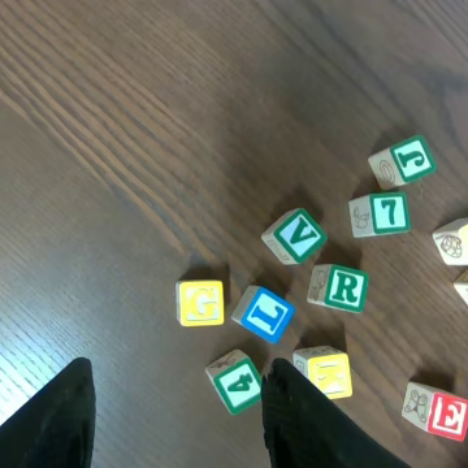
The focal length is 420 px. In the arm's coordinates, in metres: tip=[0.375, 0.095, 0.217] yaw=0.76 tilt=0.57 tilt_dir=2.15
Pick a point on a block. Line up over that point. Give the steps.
Block: pixel (264, 311)
Where the gripper would land: (139, 310)
Error right in the picture ~ 0.086 m
Error up in the picture ~ 0.001 m
Picture right, in the arm's axes = (cos(yaw), sin(yaw)) = (cos(0.76), sin(0.76)) = (0.725, 0.689)
Picture up, in the arm's axes = (-sin(yaw), cos(yaw)) = (-0.689, 0.725)
Move = error right * picture right + error up * picture up = 0.086 * (0.725, 0.689) + 0.001 * (-0.689, 0.725) = (0.062, 0.060) m
New position = tip + move = (0.375, 0.095) + (0.062, 0.060) = (0.437, 0.155) m
Length of the move = sqrt(0.062**2 + 0.060**2) = 0.086 m
Lined up before the move (within 0.02 m)? 0.086 >= 0.02, so no
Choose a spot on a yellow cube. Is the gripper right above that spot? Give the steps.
Yellow cube: pixel (200, 299)
Where the gripper would land: (139, 310)
Error right in the picture ~ 0.041 m
Error up in the picture ~ 0.010 m
Picture right, in the arm's axes = (cos(yaw), sin(yaw)) = (cos(0.76), sin(0.76)) = (0.725, 0.689)
Picture up, in the arm's axes = (-sin(yaw), cos(yaw)) = (-0.689, 0.725)
Move = error right * picture right + error up * picture up = 0.041 * (0.725, 0.689) + 0.010 * (-0.689, 0.725) = (0.023, 0.035) m
New position = tip + move = (0.375, 0.095) + (0.023, 0.035) = (0.398, 0.130) m
Length of the move = sqrt(0.023**2 + 0.035**2) = 0.042 m
Lined up (within 0.02 m)? 0.042 >= 0.02, so no
